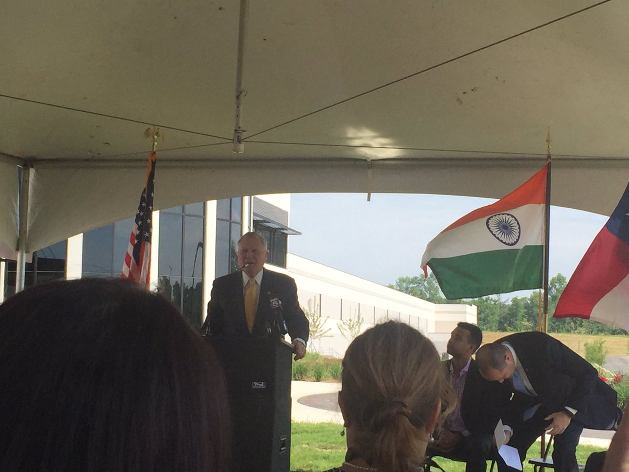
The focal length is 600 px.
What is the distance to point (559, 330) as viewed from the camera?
128ft

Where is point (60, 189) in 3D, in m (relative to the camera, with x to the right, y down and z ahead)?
(-2.08, -0.38, 4.88)

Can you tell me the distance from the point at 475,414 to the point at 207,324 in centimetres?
187

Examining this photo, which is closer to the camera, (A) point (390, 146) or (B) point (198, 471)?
(B) point (198, 471)

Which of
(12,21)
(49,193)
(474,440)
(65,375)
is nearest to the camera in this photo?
(65,375)

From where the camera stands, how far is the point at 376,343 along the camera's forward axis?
52.4 inches

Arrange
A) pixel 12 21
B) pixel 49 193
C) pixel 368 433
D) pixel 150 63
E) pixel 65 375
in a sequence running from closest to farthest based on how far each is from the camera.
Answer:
pixel 65 375 → pixel 368 433 → pixel 12 21 → pixel 150 63 → pixel 49 193

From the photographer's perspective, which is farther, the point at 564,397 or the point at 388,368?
the point at 564,397

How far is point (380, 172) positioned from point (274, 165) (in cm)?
82

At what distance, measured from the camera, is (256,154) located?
454 cm

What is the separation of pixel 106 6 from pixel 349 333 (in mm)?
27968

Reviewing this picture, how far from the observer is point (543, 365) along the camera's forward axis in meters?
3.69

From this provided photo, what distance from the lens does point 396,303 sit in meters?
40.5

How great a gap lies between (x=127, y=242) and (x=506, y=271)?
14329mm

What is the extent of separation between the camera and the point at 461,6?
2.54m

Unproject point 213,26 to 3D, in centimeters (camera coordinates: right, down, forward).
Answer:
(-48, -99, 282)

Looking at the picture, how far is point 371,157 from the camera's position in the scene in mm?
4508

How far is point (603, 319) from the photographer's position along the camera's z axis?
276 centimetres

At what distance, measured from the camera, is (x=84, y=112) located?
386 cm

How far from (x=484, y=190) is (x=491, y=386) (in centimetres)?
141

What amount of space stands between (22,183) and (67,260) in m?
11.5

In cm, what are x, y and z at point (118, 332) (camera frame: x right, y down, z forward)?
(-15, 7, 46)

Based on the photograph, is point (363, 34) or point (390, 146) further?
point (390, 146)
